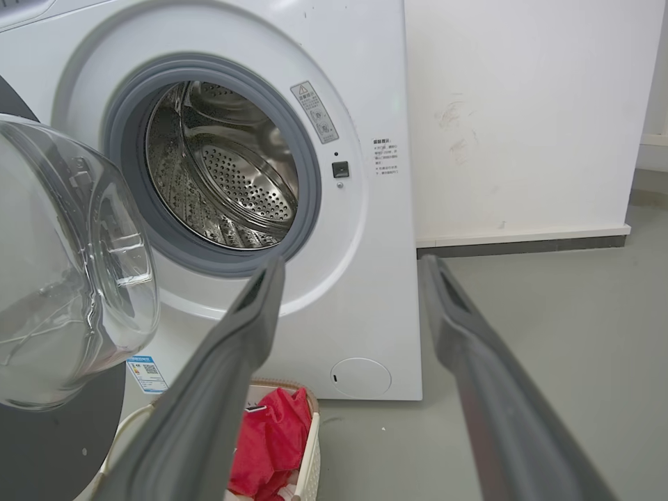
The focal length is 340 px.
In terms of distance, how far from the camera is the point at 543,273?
0.98 metres

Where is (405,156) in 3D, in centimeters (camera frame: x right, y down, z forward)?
(8.9, -11.9, 43.2)

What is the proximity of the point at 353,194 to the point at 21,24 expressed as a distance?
19.07 inches

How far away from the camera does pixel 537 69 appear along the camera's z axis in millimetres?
857

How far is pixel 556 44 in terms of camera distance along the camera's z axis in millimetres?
822

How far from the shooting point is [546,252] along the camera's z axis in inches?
42.56

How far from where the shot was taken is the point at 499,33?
83.5 centimetres

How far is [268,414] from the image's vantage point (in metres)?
0.54

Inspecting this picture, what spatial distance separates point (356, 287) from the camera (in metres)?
0.54

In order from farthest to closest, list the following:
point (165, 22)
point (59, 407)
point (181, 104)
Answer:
1. point (181, 104)
2. point (165, 22)
3. point (59, 407)

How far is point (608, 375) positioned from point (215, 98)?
104.3 cm

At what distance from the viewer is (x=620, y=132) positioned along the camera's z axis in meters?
0.89

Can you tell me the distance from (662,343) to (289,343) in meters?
0.79

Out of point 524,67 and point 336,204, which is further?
point 524,67

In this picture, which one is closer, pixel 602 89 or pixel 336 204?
pixel 336 204

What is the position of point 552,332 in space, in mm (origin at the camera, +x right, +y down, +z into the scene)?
(510, 191, 783)

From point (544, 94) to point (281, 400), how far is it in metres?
0.97

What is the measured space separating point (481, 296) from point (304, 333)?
22.41 inches

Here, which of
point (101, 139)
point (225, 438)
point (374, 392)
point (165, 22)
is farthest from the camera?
point (374, 392)

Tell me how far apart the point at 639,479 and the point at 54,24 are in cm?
104.3

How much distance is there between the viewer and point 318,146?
467 millimetres

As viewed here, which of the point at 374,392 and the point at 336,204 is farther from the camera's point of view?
the point at 374,392

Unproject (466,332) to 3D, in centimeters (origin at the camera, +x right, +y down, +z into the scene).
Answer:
(3.0, 1.8, 7.6)
